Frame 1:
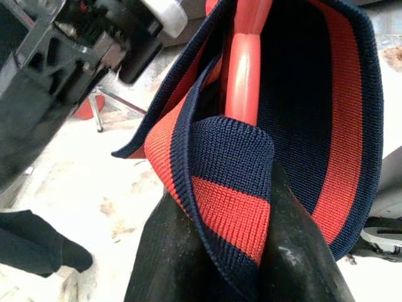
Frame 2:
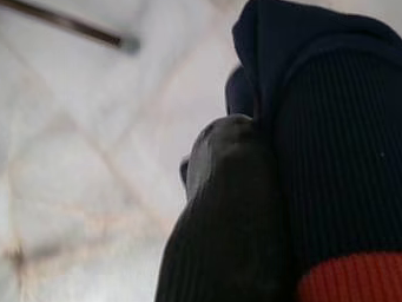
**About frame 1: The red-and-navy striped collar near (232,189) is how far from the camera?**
The distance from the camera to the red-and-navy striped collar near (232,189) is 59 mm.

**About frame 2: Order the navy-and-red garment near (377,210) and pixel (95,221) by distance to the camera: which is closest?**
In the comparison between the navy-and-red garment near (377,210) and pixel (95,221), the closer to the camera is the navy-and-red garment near (377,210).

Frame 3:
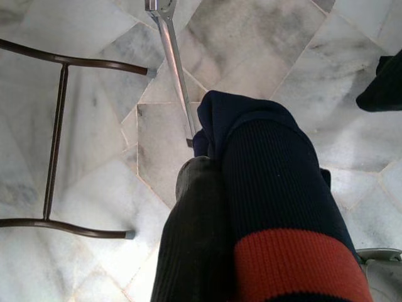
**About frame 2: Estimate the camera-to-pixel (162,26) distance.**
Pixel (162,26) appears at a camera distance of 697 mm.

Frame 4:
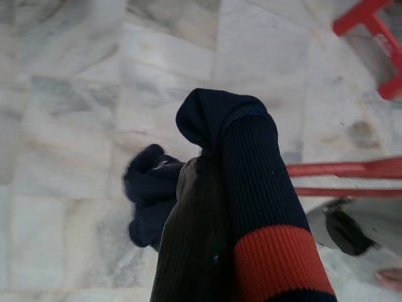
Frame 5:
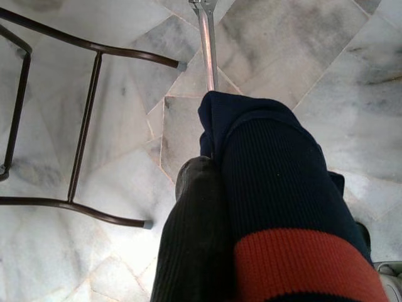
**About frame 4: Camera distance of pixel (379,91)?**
The camera is separated from pixel (379,91) by 900 mm.

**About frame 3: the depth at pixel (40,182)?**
Relative to the camera, pixel (40,182) sits at a depth of 790 mm.

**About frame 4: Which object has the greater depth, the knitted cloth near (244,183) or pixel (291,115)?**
In terms of distance to the camera, between the knitted cloth near (244,183) and pixel (291,115) the larger belongs to pixel (291,115).

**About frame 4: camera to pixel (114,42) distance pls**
Pixel (114,42) has a depth from the camera of 807 mm.

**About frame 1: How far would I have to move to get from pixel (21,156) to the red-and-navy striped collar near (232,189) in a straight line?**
The 3D distance between pixel (21,156) and the red-and-navy striped collar near (232,189) comes to 169 mm.

